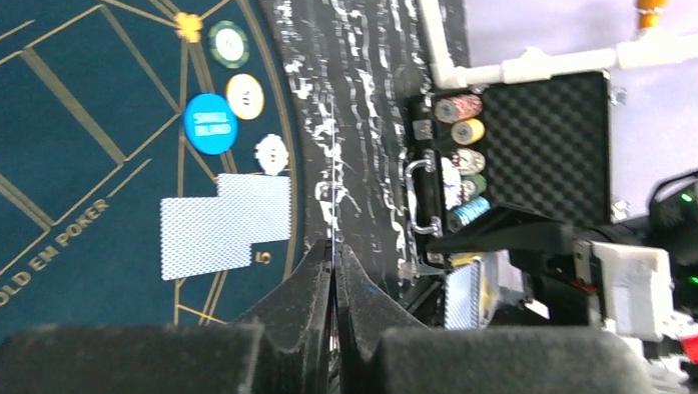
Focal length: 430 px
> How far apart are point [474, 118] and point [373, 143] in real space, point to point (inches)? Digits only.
11.1
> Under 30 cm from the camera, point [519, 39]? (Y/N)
N
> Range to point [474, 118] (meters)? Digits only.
0.773
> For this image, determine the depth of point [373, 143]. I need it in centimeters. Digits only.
57.7
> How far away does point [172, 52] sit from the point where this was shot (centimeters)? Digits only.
32.9
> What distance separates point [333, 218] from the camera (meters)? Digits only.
0.507
